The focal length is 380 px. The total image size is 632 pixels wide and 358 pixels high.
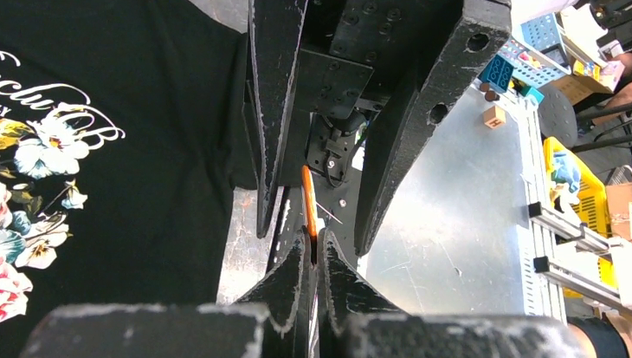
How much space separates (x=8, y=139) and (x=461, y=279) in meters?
0.583

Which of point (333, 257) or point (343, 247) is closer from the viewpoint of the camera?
point (333, 257)

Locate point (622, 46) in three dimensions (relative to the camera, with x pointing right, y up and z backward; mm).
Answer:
(2804, 1209, -3402)

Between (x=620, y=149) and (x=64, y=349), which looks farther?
(x=620, y=149)

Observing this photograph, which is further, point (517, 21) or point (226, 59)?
point (226, 59)

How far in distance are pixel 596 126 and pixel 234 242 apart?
3.550m

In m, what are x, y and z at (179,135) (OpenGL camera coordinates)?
(-0.151, 0.048, -0.418)

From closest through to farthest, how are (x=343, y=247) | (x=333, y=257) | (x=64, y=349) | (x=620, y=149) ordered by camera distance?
(x=64, y=349) → (x=333, y=257) → (x=343, y=247) → (x=620, y=149)

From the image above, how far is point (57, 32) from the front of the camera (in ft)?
1.283

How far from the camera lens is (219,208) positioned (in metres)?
0.411

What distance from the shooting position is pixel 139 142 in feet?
1.297

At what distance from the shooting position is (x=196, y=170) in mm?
412

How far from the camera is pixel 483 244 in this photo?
2.062ft

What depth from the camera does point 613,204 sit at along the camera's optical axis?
47.29 inches

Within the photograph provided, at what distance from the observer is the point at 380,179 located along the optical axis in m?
0.175

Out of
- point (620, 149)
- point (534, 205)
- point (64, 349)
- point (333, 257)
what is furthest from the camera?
point (620, 149)

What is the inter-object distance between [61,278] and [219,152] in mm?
192

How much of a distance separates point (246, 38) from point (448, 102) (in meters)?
0.401

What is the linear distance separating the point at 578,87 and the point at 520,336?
3.341 metres

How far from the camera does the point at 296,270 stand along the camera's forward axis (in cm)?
9.9

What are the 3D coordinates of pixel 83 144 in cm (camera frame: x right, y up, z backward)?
(-22.7, 3.4, -36.7)

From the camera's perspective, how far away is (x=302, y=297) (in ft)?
0.272

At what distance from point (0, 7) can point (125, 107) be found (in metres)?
0.144
